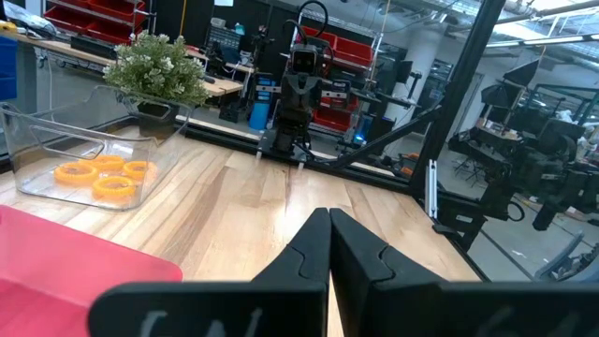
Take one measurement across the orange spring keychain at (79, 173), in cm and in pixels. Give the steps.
Physical span ≈ 5.2 cm
Edge pixels: (54, 171), (97, 176)
Span in pixels = sqrt((97 - 54)^2 + (176 - 171)^2) = 43 px
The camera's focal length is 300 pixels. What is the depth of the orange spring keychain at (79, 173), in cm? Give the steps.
Distance = focal length * physical span / span in pixels = 300 * 5.2 / 43 = 36.3 cm
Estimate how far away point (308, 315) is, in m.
0.035
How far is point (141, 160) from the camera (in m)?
0.381
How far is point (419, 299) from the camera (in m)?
0.042
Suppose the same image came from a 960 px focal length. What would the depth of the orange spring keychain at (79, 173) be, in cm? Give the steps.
Distance = focal length * physical span / span in pixels = 960 * 5.2 / 43 = 116.1 cm
